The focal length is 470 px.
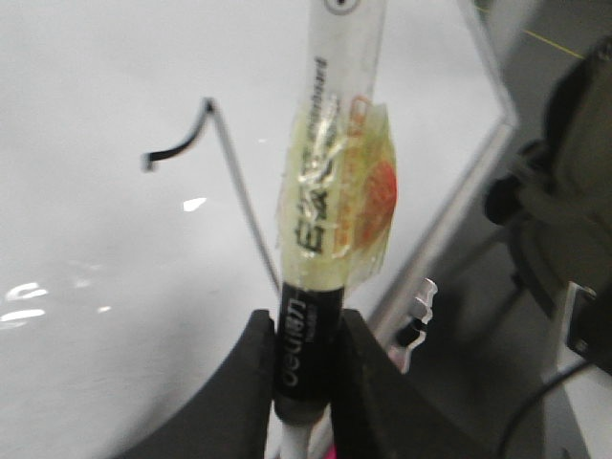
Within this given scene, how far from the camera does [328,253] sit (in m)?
0.097

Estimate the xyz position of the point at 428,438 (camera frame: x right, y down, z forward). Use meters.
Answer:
(0.017, 0.032, 0.066)

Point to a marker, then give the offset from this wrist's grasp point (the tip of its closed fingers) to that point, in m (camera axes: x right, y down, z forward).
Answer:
[308,334], offset (0.001, -0.007, -0.017)

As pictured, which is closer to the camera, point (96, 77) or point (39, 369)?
point (39, 369)

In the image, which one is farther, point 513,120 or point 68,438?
point 513,120

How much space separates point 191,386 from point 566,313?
41.8cm

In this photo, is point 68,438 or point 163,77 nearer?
point 68,438

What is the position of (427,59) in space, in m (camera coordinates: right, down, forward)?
(0.090, -0.111, 0.351)

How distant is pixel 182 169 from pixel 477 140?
301 mm

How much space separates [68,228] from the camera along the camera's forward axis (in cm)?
14.5

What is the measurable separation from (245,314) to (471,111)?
0.301 metres

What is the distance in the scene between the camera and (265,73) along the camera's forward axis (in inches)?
8.41

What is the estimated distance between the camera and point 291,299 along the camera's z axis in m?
0.099

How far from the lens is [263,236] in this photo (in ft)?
0.660

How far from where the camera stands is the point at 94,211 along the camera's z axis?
0.152 m

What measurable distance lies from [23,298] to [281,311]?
8.0cm

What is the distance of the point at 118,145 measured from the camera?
16.0cm

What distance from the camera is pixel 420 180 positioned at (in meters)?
0.317
